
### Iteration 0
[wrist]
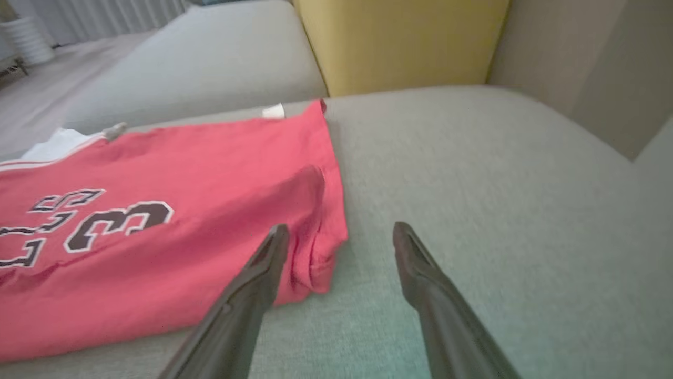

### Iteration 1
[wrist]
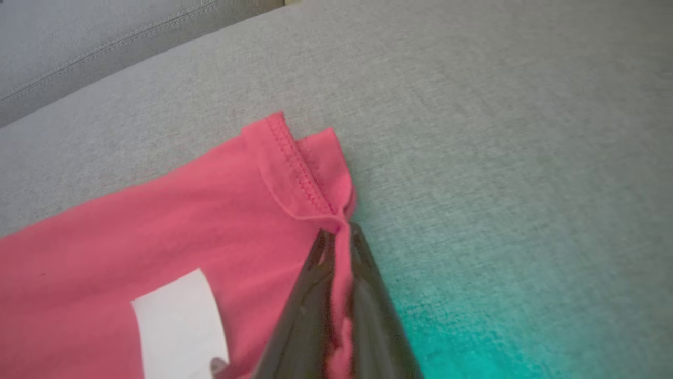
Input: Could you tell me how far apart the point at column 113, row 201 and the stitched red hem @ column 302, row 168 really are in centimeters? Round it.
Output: 9 cm.
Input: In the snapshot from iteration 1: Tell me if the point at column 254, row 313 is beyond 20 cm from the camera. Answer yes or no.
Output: No.
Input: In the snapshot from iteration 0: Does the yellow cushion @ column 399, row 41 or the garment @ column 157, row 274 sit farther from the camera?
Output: The yellow cushion.
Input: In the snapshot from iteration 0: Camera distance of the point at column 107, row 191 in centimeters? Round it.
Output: 23 cm.
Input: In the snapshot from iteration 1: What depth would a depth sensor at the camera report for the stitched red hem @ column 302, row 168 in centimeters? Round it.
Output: 11 cm.
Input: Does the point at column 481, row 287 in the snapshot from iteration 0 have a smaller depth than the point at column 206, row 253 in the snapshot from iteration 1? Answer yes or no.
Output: No.
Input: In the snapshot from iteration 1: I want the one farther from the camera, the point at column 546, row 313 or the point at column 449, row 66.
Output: The point at column 449, row 66.
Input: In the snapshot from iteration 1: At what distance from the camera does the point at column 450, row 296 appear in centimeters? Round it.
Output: 9 cm.
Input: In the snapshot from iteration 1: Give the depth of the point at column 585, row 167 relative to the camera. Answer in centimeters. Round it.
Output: 10 cm.
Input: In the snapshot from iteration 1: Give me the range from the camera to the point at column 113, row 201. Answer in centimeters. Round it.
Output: 12 cm.
